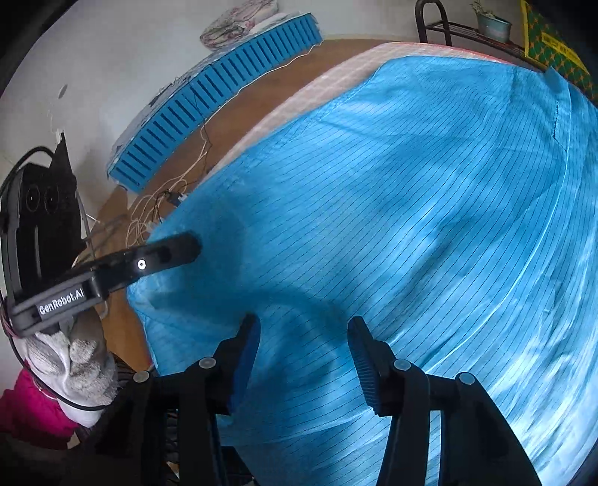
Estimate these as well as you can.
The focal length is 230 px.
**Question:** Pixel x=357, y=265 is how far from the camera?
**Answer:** approximately 130 mm

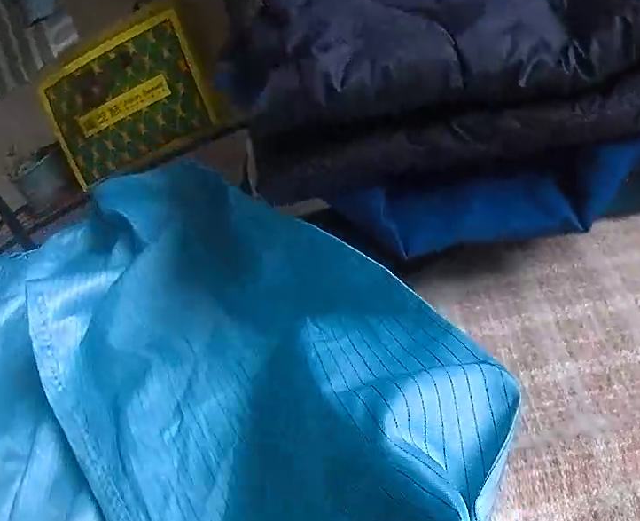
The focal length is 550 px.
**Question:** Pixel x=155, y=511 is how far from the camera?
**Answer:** approximately 239 mm

